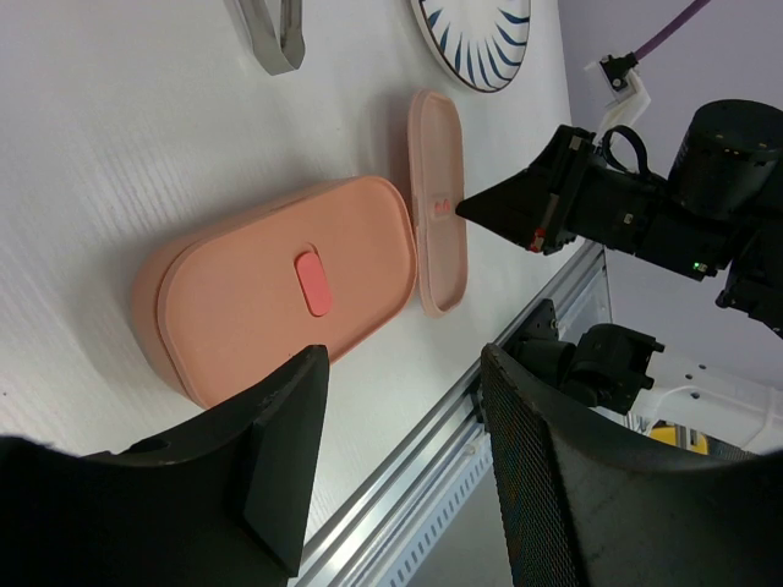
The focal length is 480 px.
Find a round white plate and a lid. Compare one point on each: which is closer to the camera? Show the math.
Round white plate: at (477, 37), depth ≈ 46.4 cm
Lid: at (433, 121), depth ≈ 39.2 cm
Comparison: 39.2 < 46.4
Closer: lid
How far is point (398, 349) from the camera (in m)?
0.430
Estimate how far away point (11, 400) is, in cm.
22.4
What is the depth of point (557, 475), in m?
0.073
